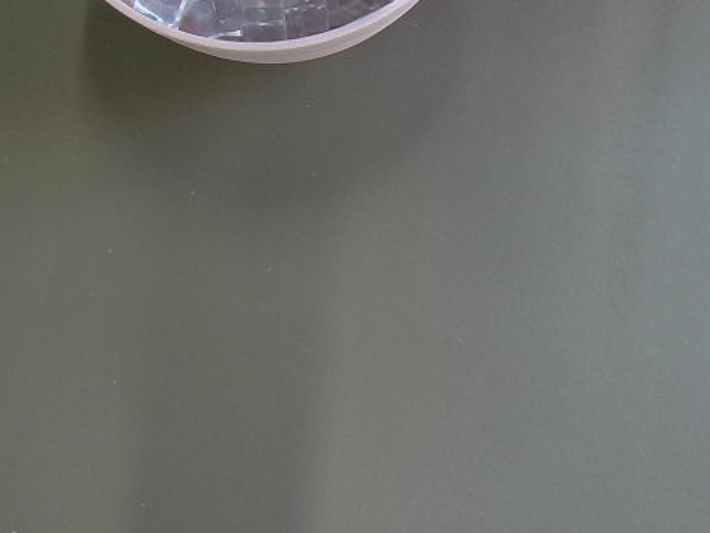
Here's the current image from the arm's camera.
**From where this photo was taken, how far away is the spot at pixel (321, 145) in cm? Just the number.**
36.6

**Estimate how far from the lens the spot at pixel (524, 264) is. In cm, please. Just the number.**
36.2

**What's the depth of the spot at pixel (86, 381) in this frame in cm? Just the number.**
36.2

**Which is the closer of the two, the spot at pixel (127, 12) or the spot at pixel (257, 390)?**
spot at pixel (127, 12)

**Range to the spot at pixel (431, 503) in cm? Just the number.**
35.8

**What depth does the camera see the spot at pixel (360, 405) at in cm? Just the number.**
36.0

